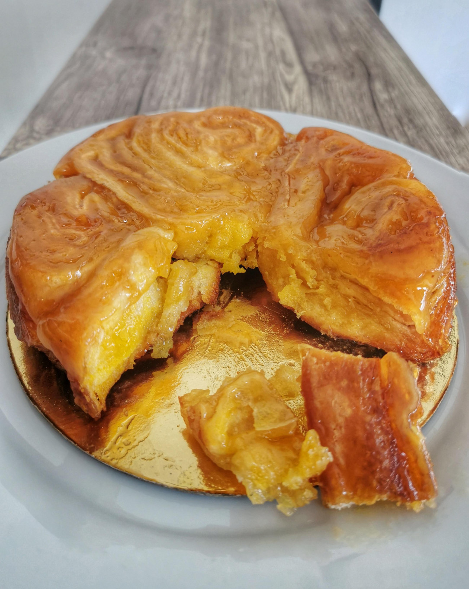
The length of the swirled pastry spiral near (x=233, y=224) is about 18 centimetres.
The cut pastry wedge near (x=367, y=429) appears at a camera distance of 26 centimetres.
